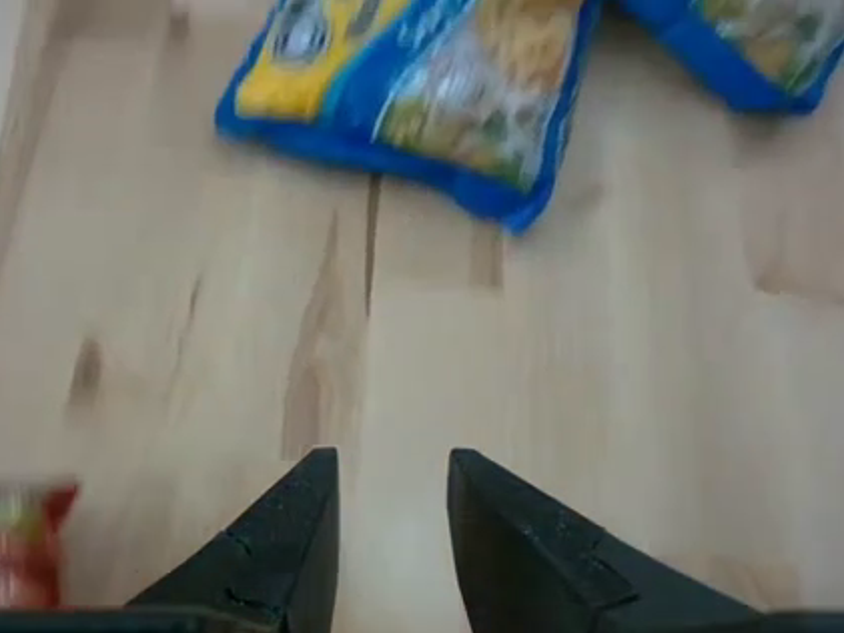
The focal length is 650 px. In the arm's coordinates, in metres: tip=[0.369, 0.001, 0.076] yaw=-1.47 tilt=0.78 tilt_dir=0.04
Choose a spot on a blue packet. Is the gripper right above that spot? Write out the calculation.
Blue packet: at (413, 87)
Going straight down, the gripper lands at: (358, 549)
Gap right in the image ≈ 0.019 m
Gap up in the image ≈ 0.144 m
Image right, in the arm's axes = (cos(yaw), sin(yaw)) = (cos(-1.47), sin(-1.47)) = (0.101, -0.995)
Image up, in the arm's axes = (-sin(yaw), cos(yaw)) = (0.995, 0.101)
Move = gap right * image right + gap up * image up = 0.019 * (0.101, -0.995) + 0.144 * (0.995, 0.101) = (0.145, -0.004) m
New position = tip + move = (0.369, 0.001) + (0.145, -0.004) = (0.514, -0.003) m
Length of the move = sqrt(0.145^2 + (-0.004)^2) = 0.145 m
Lined up (within 0.02 m)? 0.145 >= 0.02, so no
